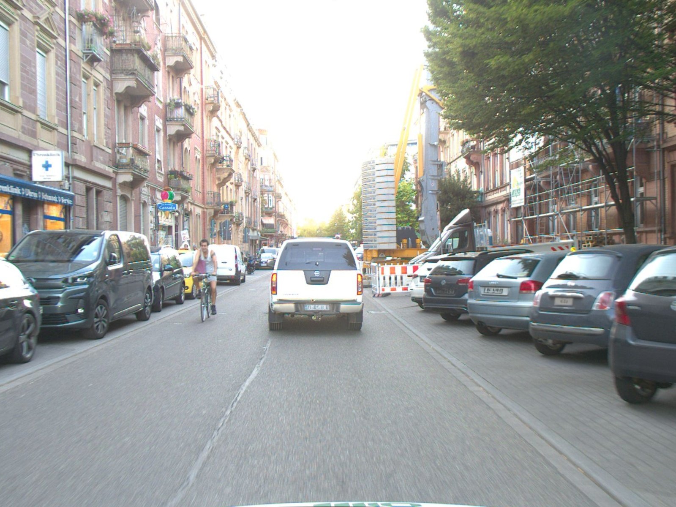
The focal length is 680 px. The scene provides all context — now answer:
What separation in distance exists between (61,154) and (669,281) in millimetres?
16482

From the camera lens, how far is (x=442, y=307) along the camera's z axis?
14.4m

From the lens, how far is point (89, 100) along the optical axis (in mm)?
23542

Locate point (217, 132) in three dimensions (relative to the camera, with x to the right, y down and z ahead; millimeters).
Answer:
(-9483, -9123, 53650)

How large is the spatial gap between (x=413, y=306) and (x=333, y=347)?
837 cm

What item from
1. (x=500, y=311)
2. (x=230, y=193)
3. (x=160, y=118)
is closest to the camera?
(x=500, y=311)

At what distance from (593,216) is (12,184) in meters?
23.9

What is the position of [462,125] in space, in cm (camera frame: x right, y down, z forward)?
(335, -330, 1843)

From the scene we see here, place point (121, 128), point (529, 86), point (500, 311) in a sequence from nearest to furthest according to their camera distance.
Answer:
point (500, 311) < point (529, 86) < point (121, 128)

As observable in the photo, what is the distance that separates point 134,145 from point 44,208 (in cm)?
781

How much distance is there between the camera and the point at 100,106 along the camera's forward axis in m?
24.6

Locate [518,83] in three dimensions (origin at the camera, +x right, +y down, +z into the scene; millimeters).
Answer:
(3349, -3018, 12678)

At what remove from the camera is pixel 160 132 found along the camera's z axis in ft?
114

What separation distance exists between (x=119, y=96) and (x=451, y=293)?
60.6 feet

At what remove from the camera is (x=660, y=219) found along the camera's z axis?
24097 millimetres

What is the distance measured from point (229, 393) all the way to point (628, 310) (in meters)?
4.11

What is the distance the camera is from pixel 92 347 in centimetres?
1074

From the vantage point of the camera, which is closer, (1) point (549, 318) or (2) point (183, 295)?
(1) point (549, 318)

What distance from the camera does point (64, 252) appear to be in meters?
13.5

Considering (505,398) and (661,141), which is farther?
(661,141)

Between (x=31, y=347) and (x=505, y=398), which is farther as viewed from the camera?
(x=31, y=347)

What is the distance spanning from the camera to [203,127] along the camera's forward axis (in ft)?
154

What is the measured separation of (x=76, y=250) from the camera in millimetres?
14417
